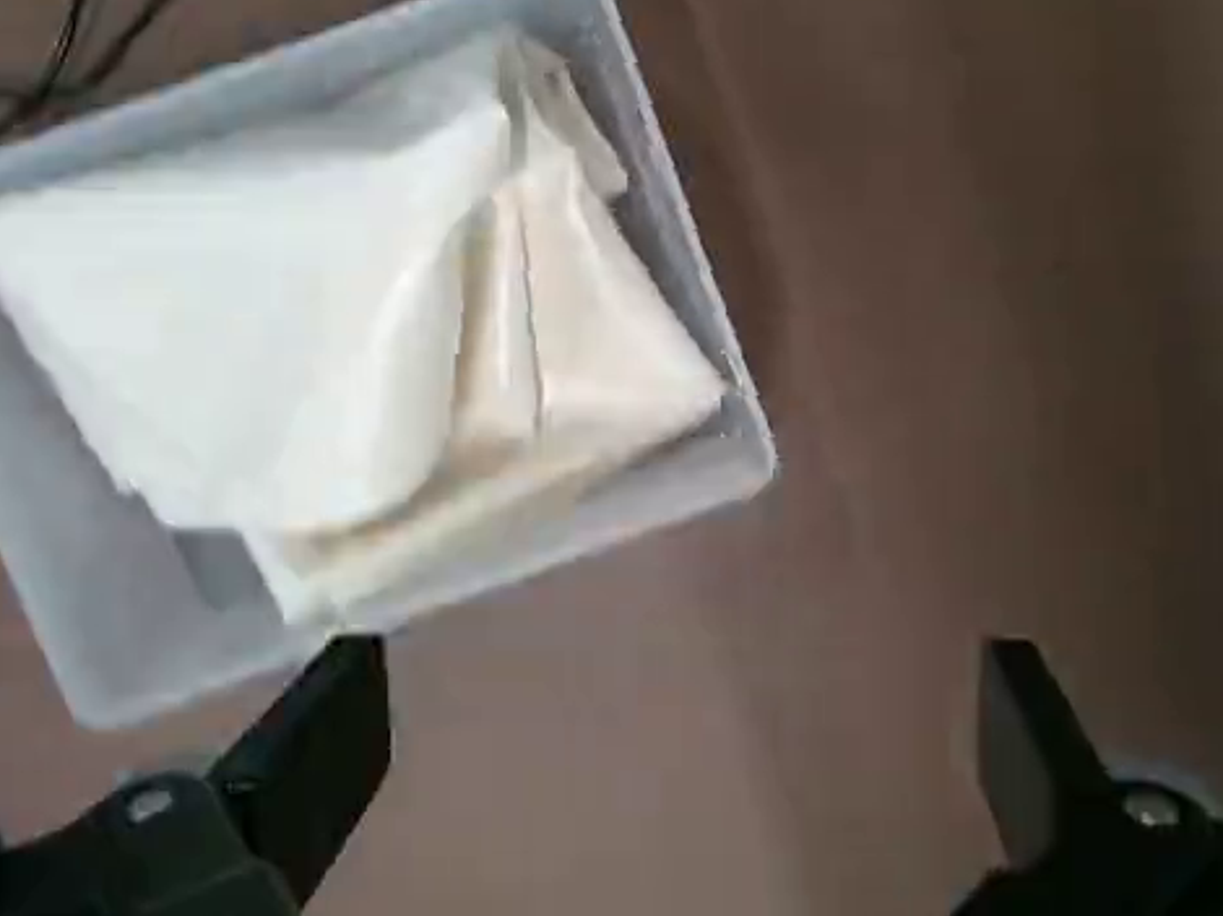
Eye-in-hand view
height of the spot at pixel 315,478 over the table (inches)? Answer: 4.3 inches
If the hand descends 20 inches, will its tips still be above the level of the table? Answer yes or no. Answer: No
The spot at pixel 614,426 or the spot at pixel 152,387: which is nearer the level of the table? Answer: The spot at pixel 614,426
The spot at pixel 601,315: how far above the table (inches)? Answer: 2.5 inches
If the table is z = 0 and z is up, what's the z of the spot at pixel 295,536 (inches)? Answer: 3.9 inches
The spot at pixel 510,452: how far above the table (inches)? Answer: 2.8 inches
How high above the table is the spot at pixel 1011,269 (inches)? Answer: 0.0 inches
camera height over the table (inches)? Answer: 20.9 inches
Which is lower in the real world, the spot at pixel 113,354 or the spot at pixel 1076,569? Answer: The spot at pixel 1076,569
